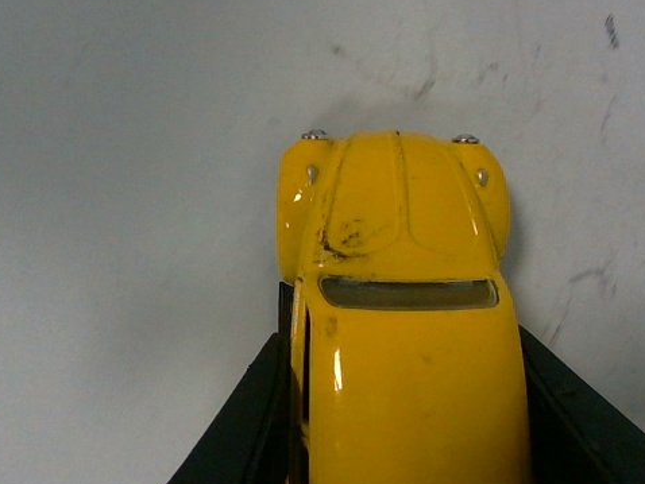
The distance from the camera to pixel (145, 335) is 0.119 metres.
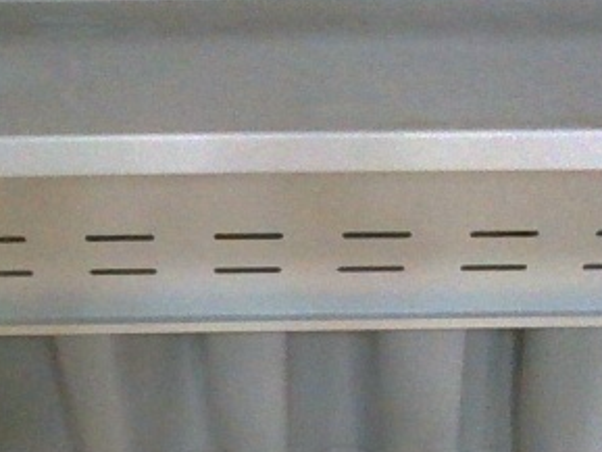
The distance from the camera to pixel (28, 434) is 0.734 metres.
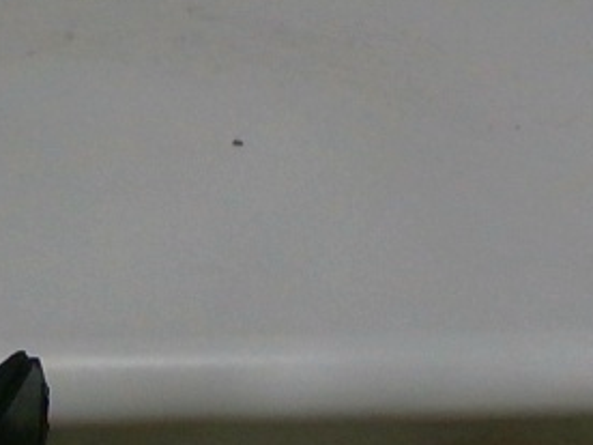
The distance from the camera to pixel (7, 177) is 0.354 metres.
